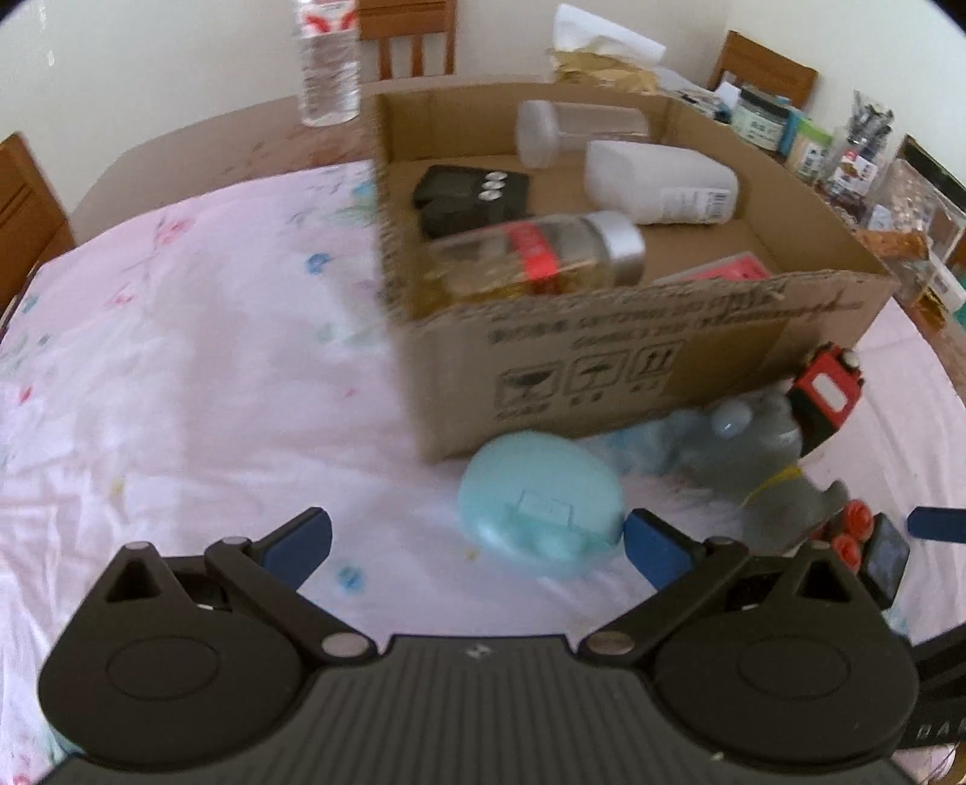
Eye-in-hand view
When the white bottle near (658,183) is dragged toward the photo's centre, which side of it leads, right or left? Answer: left
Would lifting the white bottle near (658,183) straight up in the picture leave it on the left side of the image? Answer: no
